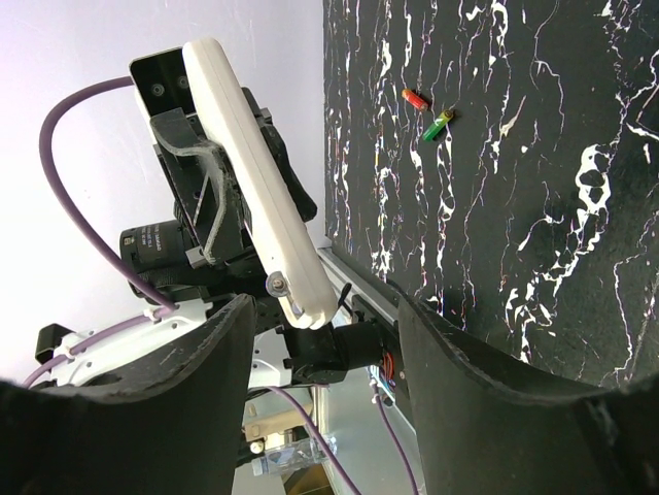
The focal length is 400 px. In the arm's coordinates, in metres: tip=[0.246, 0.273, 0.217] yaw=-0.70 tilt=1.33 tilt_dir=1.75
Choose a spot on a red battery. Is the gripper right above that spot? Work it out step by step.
Red battery: pixel (414, 98)
Where the gripper would land: (328, 304)
Offset right in the image ≈ -0.269 m (measured in the arm's xy plane; from this camera angle, the point appears right of the landing spot)
Offset up in the image ≈ 0.121 m
Image right, in the arm's axes = (cos(yaw), sin(yaw)) = (cos(-0.70), sin(-0.70)) = (0.765, -0.644)
Image up, in the arm's axes = (-sin(yaw), cos(yaw)) = (0.644, 0.765)
Move = offset right × image right + offset up × image up = -0.269 × (0.765, -0.644) + 0.121 × (0.644, 0.765) = (-0.128, 0.266) m
Goal = tip + move = (0.246, 0.273) + (-0.128, 0.266) = (0.118, 0.539) m
Length of the move = √((-0.128)² + 0.266²) = 0.295 m
Lined up (within 0.02 m)? 0.295 ≥ 0.02, so no
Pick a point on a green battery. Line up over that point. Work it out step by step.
Green battery: pixel (436, 126)
Where the gripper would land: (328, 304)
Offset right in the image ≈ -0.228 m (measured in the arm's xy plane; from this camera angle, the point appears right of the landing spot)
Offset up in the image ≈ 0.089 m
Image right, in the arm's axes = (cos(yaw), sin(yaw)) = (cos(-0.70), sin(-0.70)) = (0.765, -0.644)
Image up, in the arm's axes = (-sin(yaw), cos(yaw)) = (0.644, 0.765)
Move = offset right × image right + offset up × image up = -0.228 × (0.765, -0.644) + 0.089 × (0.644, 0.765) = (-0.117, 0.215) m
Goal = tip + move = (0.246, 0.273) + (-0.117, 0.215) = (0.129, 0.488) m
Length of the move = √((-0.117)² + 0.215²) = 0.245 m
Lined up already (within 0.02 m)? 0.245 ≥ 0.02, so no
